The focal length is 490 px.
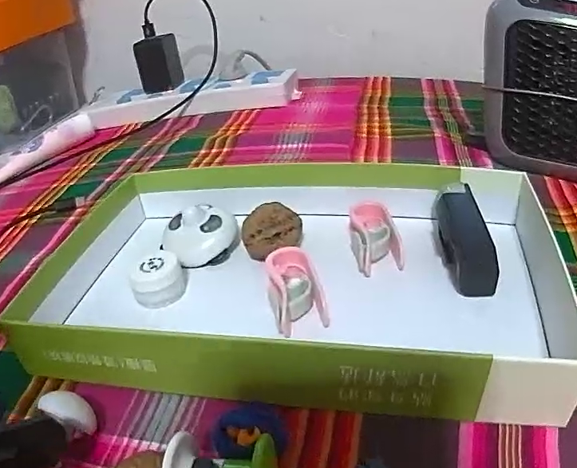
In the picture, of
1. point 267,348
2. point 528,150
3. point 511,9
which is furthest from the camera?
point 528,150

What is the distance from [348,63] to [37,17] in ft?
1.354

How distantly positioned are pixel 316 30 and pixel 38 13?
0.364 metres

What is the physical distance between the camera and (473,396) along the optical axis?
15.3cm

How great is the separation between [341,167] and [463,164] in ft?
0.403

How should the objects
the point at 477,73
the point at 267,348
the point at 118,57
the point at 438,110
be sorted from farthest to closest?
the point at 118,57
the point at 477,73
the point at 438,110
the point at 267,348

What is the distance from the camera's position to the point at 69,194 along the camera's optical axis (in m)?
0.394

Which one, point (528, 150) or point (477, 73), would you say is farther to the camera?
point (477, 73)

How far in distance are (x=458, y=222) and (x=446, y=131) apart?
20.6 cm

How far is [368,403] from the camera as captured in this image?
16.6 cm

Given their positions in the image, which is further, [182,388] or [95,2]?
[95,2]

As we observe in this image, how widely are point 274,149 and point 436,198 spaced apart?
166mm

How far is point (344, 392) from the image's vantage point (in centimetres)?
16.5

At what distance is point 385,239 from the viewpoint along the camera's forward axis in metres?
0.244

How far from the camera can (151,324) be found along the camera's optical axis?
0.753 feet

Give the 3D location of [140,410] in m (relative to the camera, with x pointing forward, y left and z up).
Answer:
(0.185, 0.062, -0.071)

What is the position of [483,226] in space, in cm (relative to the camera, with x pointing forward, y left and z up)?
(22.1, -9.1, 0.7)

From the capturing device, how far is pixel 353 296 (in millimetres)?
229

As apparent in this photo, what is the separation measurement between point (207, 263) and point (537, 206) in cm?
17.4

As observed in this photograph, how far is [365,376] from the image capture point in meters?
0.158

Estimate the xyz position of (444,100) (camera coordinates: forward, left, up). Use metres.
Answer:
(0.490, -0.161, 0.147)

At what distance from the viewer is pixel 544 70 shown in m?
0.284
